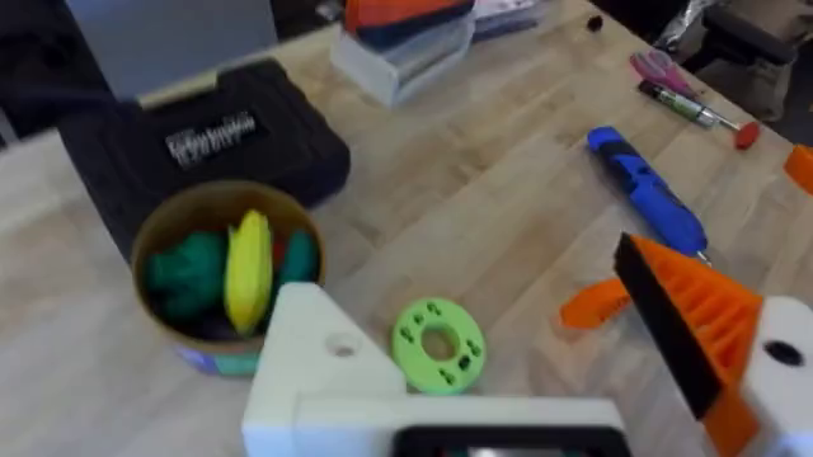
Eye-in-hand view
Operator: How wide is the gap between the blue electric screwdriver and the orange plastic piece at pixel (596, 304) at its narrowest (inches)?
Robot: 6.1 inches
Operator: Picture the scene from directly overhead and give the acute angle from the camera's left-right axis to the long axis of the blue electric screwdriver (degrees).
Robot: 67 degrees
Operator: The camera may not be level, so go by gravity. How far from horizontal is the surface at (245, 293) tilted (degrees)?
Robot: 35 degrees
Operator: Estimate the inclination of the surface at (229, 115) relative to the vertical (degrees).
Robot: 89 degrees
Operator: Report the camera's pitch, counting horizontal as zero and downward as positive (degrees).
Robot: 55 degrees
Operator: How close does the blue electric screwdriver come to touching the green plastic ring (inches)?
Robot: 11.1 inches
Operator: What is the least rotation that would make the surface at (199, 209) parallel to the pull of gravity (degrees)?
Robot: 18 degrees
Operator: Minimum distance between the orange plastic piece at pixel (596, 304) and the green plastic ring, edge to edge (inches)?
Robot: 4.0 inches
